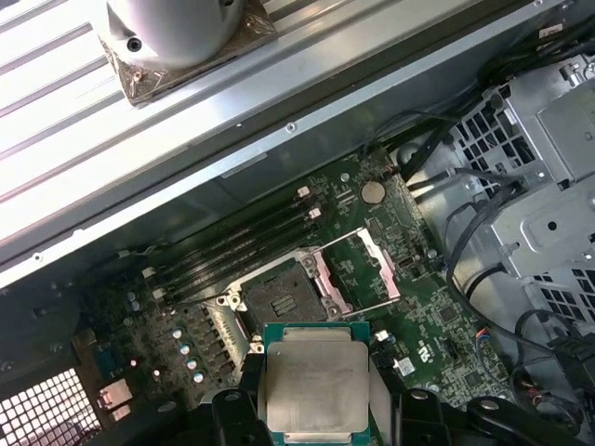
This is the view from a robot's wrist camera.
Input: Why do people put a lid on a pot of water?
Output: A lid traps heat, so the water boils faster.
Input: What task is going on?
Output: The gripper seems to be installing a processor in a computer, or removing one.
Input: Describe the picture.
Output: A black gripper holds a square metal-topped chip above a green circuit board inside an open metal computer case, with black cables on the right.
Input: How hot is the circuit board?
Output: Can't tell from a photo.
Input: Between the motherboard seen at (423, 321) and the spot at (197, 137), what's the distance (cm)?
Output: 26.6 cm
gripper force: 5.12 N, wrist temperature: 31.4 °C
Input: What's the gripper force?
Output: 5.12 N
